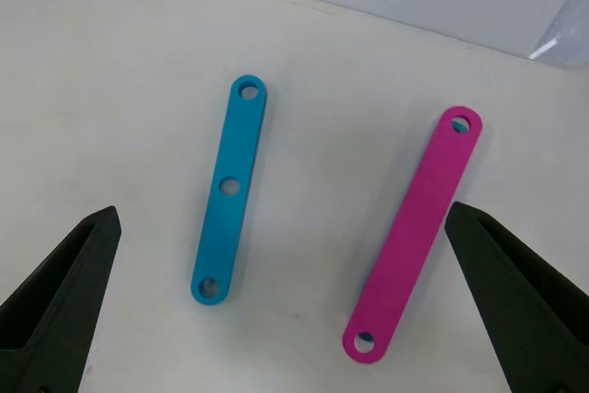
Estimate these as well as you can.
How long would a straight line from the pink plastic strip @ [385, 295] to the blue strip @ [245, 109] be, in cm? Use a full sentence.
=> A string stretched from the pink plastic strip @ [385, 295] to the blue strip @ [245, 109] would measure 11 centimetres.
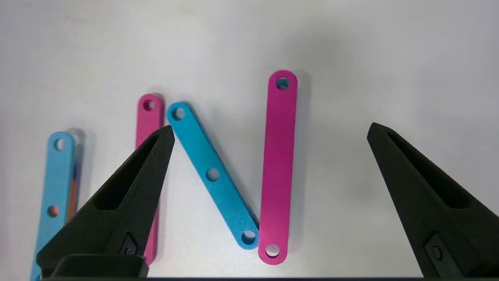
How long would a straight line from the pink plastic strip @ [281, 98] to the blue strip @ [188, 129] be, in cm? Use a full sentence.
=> A string stretched from the pink plastic strip @ [281, 98] to the blue strip @ [188, 129] would measure 7 centimetres.
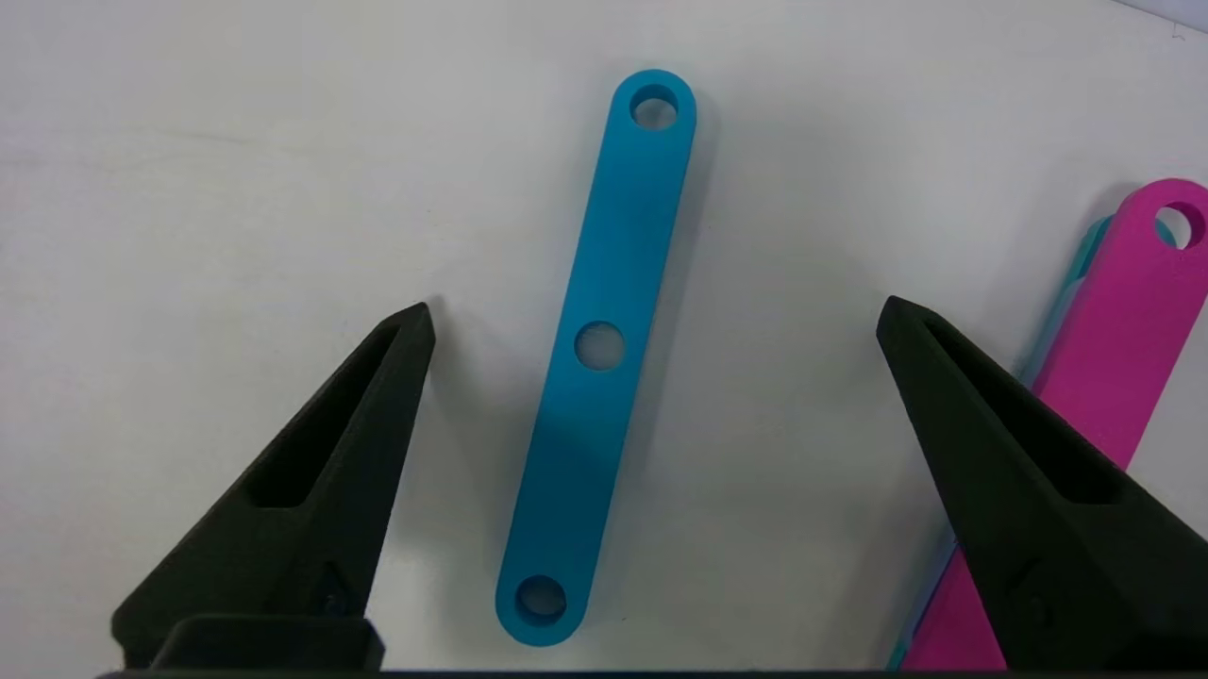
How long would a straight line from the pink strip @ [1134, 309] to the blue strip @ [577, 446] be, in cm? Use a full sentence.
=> A string stretched from the pink strip @ [1134, 309] to the blue strip @ [577, 446] would measure 11 centimetres.
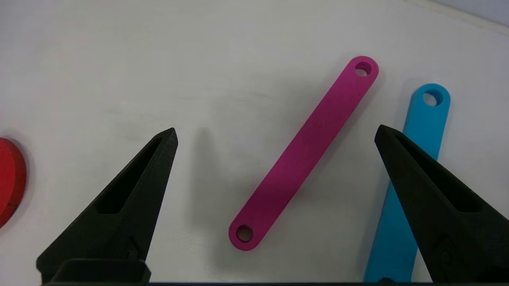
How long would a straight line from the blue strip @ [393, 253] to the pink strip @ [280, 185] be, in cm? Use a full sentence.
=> A string stretched from the blue strip @ [393, 253] to the pink strip @ [280, 185] would measure 6 centimetres.
